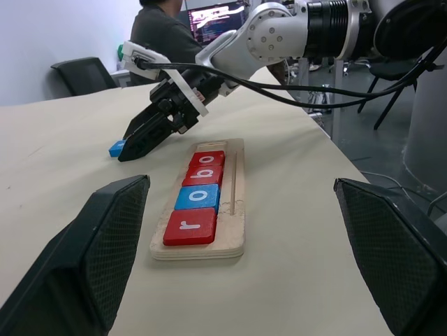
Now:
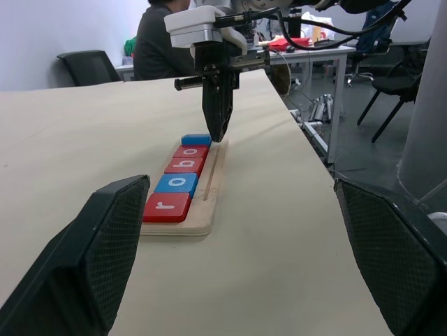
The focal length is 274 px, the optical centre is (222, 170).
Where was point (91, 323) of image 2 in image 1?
on the gripper
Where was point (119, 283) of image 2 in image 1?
on the gripper
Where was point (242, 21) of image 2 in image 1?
moved
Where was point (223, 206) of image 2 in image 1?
[250, 219]
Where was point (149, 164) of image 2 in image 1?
[163, 177]
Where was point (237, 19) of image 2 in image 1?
moved
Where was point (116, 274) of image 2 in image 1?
on the gripper
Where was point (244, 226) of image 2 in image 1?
[278, 241]
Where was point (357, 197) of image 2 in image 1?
on the gripper
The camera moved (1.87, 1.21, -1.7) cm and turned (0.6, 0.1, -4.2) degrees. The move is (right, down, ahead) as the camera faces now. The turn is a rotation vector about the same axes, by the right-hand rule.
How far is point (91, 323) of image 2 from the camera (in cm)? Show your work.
In image 1: it moves with the camera, so can't triangulate
Depth by eye ≈ 6.4 cm
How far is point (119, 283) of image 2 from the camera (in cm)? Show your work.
In image 1: it moves with the camera, so can't triangulate
Depth by eye ≈ 7.6 cm
